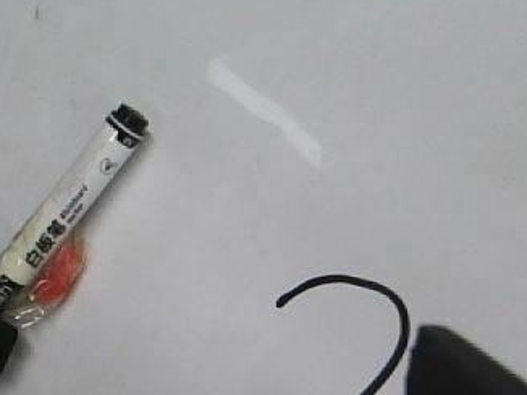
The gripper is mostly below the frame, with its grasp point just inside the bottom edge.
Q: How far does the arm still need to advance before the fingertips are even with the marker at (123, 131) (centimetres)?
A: 18.8
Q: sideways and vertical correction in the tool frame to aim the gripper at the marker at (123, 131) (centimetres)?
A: left by 1.2, down by 2.1
